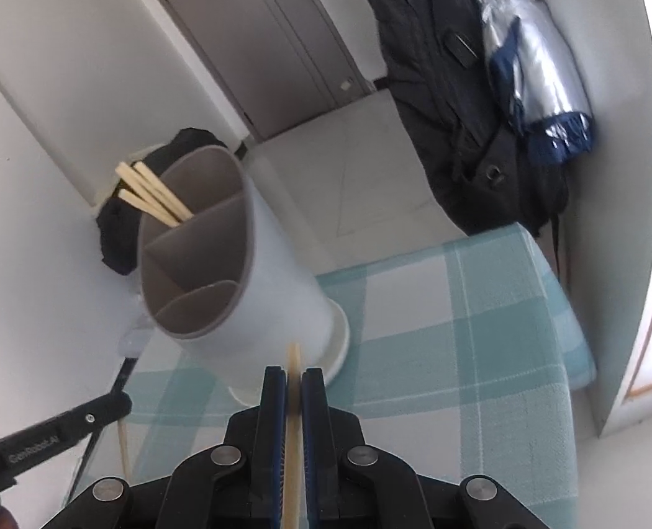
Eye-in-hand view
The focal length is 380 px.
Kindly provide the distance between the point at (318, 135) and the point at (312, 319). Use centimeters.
approx 200 cm
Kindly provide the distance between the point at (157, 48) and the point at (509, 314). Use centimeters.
approx 236 cm
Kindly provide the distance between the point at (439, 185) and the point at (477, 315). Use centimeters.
approx 23 cm
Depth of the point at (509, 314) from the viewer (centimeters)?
It's 25 cm away.
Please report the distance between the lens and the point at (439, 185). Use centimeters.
Roughly 44 cm from the viewpoint.
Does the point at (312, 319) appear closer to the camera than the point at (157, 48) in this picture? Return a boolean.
true
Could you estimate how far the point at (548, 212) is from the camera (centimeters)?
41 cm or so.
